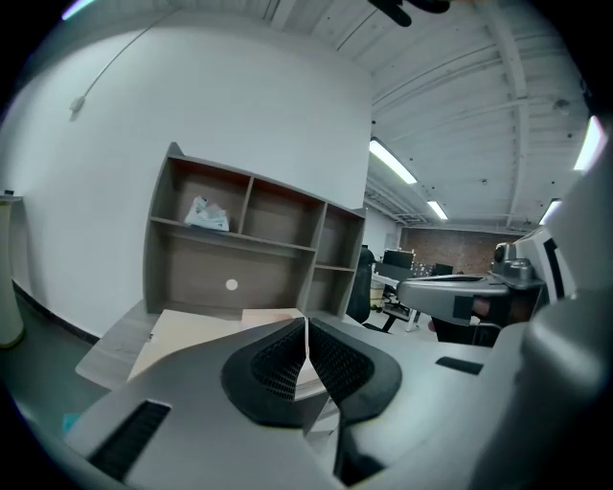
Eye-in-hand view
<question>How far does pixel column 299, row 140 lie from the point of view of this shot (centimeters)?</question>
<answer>Approx. 62.8 cm</answer>
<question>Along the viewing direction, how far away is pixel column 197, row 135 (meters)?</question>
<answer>Approx. 0.441 m</answer>
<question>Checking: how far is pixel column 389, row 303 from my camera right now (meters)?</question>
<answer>Approx. 3.105 m</answer>
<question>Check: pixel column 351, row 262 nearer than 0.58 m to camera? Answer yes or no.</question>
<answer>No</answer>
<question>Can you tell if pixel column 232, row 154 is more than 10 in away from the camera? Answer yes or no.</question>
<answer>Yes</answer>
